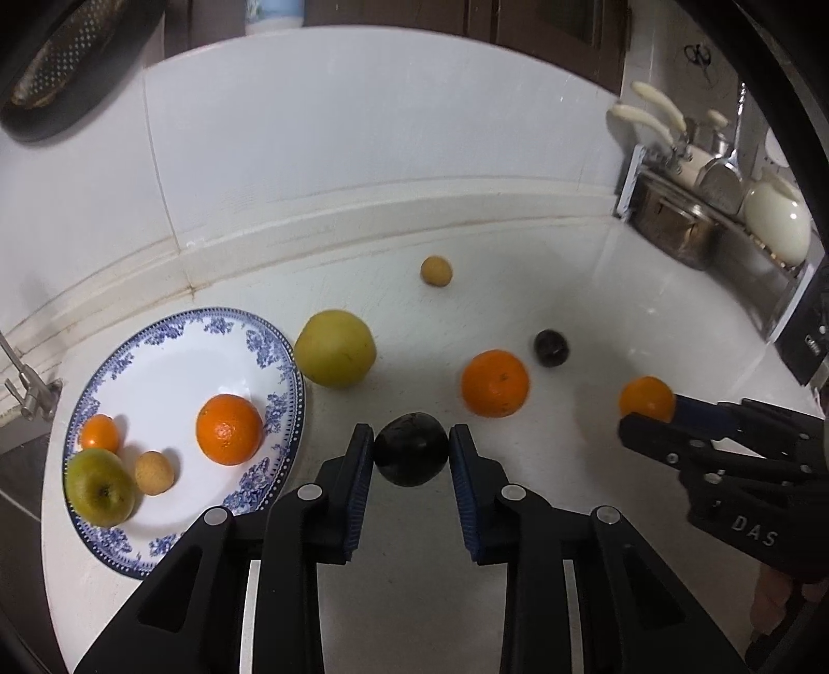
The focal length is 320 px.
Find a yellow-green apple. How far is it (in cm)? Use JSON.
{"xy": [336, 348], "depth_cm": 17.4}
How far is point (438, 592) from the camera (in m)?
0.12
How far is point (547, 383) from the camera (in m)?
0.21
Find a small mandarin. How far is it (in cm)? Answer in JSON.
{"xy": [646, 398], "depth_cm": 13.1}
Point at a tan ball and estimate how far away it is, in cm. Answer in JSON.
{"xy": [436, 271], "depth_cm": 27.0}
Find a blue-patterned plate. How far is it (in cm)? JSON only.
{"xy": [171, 358], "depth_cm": 20.5}
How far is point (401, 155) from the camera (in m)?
0.30
